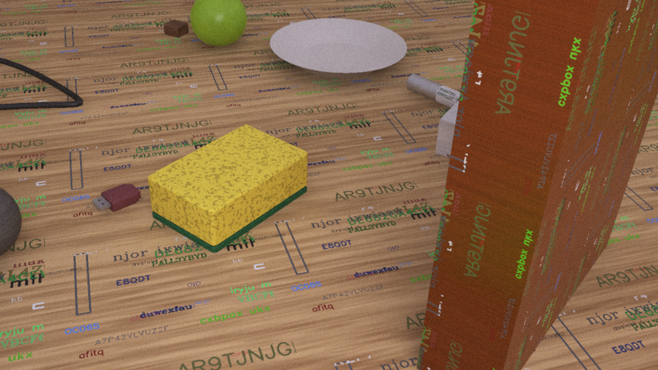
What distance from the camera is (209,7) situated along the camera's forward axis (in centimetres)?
80.5

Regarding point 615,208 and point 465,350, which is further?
point 615,208

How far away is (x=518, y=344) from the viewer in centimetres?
40.6

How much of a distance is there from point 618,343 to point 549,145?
0.21 m

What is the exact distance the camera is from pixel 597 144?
1.244 feet

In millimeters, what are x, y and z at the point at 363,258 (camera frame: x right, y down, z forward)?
(26, 55, 531)

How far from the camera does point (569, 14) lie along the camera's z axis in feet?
0.94

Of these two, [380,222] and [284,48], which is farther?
[284,48]

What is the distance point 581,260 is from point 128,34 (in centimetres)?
61.5

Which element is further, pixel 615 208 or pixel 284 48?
pixel 284 48

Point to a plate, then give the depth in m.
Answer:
(338, 46), 0.849 m

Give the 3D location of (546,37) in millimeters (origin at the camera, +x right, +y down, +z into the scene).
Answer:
(92, -62, 298)

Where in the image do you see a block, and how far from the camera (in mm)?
[175, 28], 855 mm

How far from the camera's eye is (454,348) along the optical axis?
415mm

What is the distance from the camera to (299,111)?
0.72 m

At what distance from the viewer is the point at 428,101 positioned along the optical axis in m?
0.75

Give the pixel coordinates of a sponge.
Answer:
[228,186]

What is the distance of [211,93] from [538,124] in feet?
1.59

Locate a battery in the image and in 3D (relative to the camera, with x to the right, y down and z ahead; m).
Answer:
(432, 90), at (0.109, -0.099, 0.739)

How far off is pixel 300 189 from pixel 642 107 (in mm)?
268

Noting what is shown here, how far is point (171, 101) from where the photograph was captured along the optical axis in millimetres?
726
